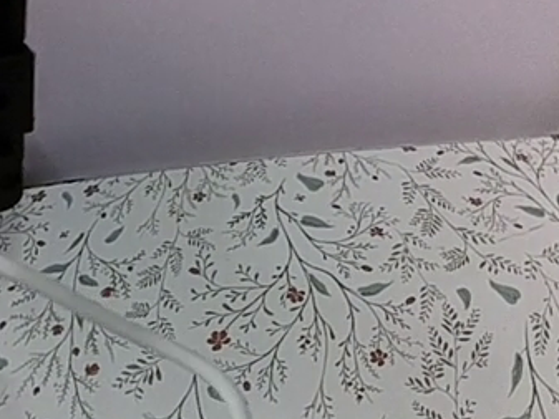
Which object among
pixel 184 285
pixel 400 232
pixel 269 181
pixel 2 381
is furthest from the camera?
pixel 269 181

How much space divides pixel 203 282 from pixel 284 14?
0.294 m

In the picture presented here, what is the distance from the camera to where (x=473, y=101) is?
0.668 metres

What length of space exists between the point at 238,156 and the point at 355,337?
1.064ft

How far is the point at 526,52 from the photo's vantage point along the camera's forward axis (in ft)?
2.051

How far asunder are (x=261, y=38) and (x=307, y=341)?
33.2cm

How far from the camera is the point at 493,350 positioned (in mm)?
418

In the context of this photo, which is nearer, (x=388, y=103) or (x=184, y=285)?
(x=184, y=285)

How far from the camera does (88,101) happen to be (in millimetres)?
619

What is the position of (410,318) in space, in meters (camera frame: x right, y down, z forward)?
(0.107, 0.088, 0.447)

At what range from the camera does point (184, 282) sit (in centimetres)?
48.8

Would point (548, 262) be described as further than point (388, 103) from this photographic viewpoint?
No

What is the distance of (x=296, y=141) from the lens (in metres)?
0.683

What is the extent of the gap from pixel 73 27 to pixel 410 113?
401mm

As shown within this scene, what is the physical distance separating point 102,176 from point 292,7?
31.5cm

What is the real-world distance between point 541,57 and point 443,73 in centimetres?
13.1

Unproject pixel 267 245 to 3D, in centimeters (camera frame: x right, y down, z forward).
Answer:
(-1.1, 3.3, 51.7)

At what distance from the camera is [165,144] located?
66.7cm

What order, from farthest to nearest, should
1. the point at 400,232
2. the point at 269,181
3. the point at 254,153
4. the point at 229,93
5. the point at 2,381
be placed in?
1. the point at 254,153
2. the point at 229,93
3. the point at 269,181
4. the point at 400,232
5. the point at 2,381

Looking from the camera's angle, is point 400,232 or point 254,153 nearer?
point 400,232

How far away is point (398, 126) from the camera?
682 mm

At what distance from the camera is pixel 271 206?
556mm

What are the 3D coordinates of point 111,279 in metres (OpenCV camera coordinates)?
(-0.151, 0.062, 0.494)
